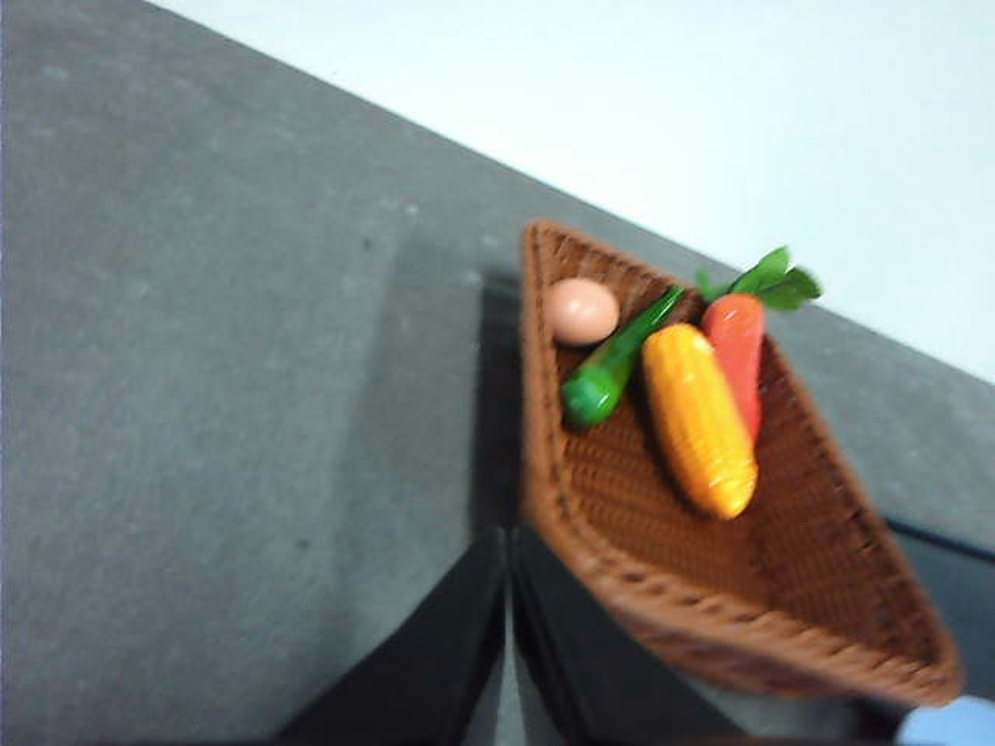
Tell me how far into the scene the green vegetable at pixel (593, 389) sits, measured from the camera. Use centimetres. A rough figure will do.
about 37 centimetres
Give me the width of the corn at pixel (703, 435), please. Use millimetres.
about 46 millimetres
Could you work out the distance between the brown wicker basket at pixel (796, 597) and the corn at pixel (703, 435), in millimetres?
about 89 millimetres
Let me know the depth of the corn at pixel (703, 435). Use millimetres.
about 370 millimetres
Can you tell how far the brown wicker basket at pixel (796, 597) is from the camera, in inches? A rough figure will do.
about 14 inches
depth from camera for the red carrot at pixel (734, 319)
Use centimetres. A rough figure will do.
about 46 centimetres
